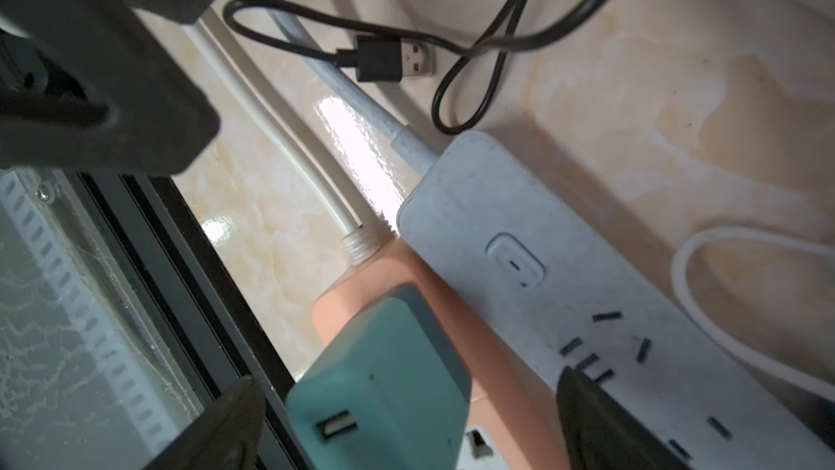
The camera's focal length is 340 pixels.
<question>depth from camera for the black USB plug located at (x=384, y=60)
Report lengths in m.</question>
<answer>0.119m</answer>
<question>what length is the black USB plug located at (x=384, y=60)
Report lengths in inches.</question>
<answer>1.4in</answer>
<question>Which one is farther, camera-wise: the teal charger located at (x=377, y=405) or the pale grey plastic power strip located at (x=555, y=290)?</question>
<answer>the pale grey plastic power strip</answer>
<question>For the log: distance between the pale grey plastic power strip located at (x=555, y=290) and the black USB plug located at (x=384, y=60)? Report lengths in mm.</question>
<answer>92mm</answer>
